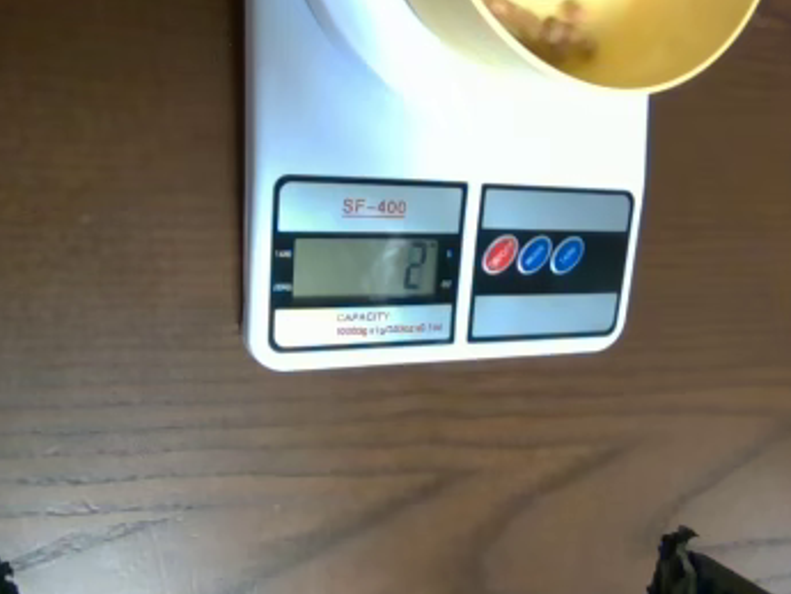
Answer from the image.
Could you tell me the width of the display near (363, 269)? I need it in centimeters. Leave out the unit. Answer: 1.9
